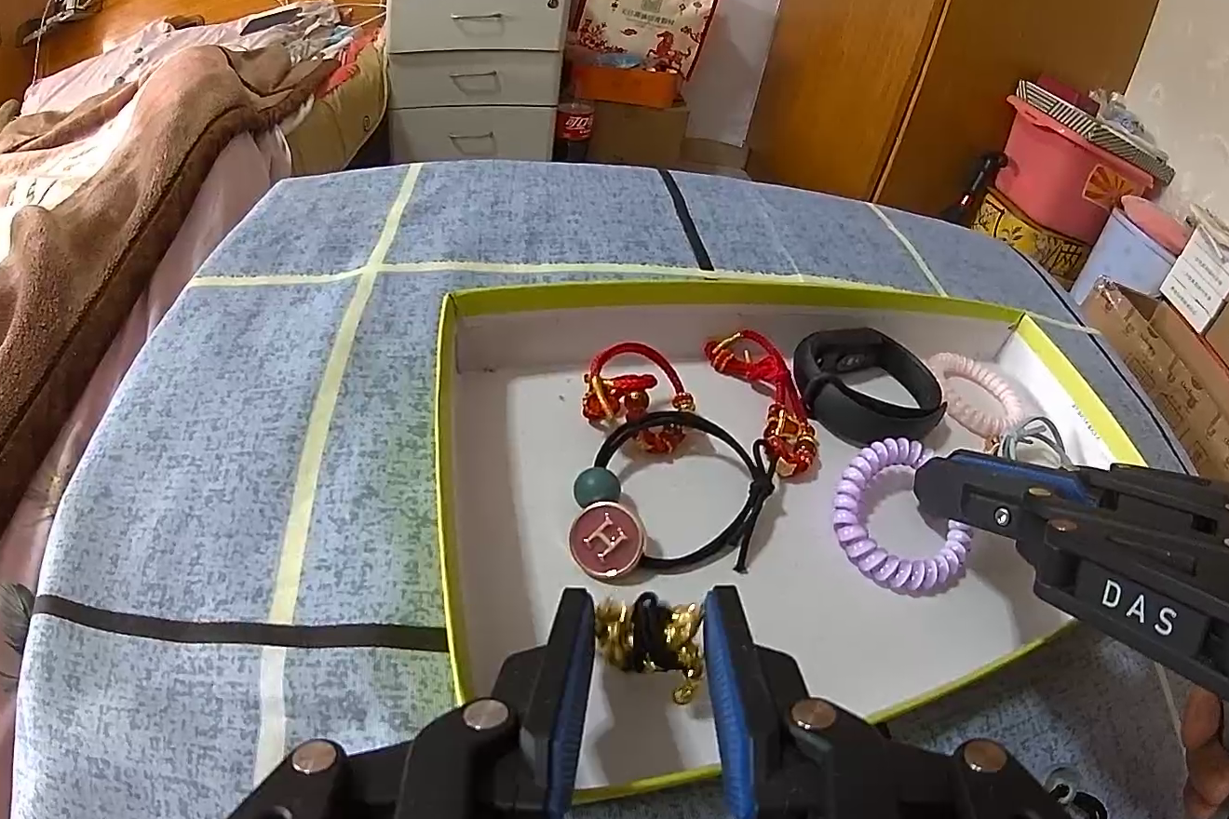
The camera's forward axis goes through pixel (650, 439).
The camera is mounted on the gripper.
Question: I need the 3D location of the red round charm in the camera's coordinate frame (x right, y down, z forward). What is it in cm?
Answer: (-1.0, 2.2, 14.9)

